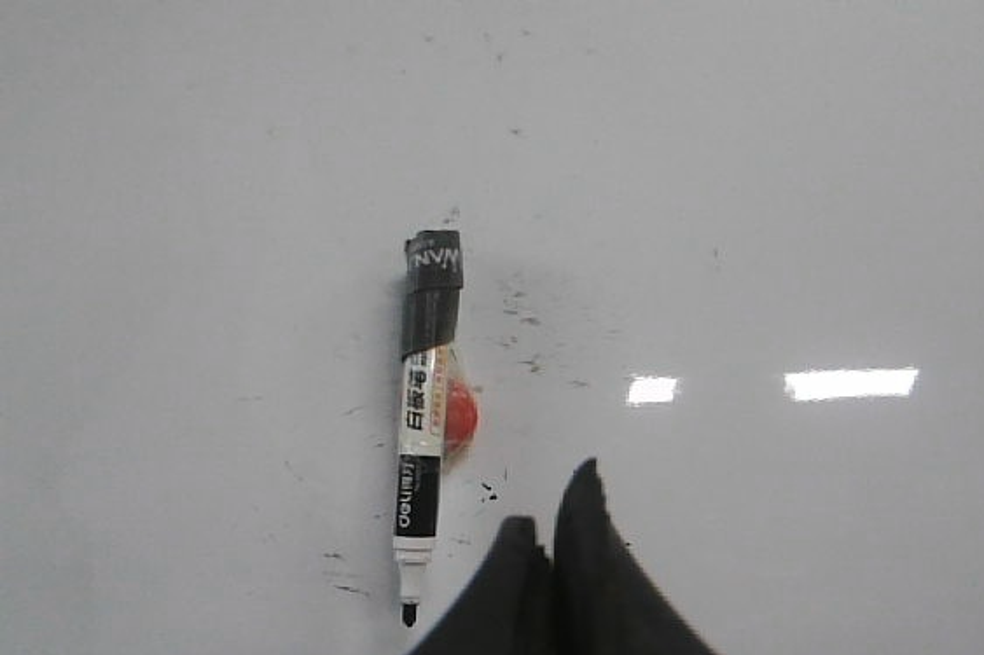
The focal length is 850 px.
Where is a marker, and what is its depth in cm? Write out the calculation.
Position in the image: (432, 254)
Opposite edges: (420, 595), (435, 232)
Span in the image = sqrt((435 - 420)^2 + (595 - 232)^2) = 363 px
Real span ≈ 13.1 cm
Depth = focal length * real span / span in the image = 850 * 13.1 / 363 = 30.7 cm
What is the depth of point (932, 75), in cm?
32.9
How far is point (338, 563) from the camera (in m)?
0.321
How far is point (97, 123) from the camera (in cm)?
33.3
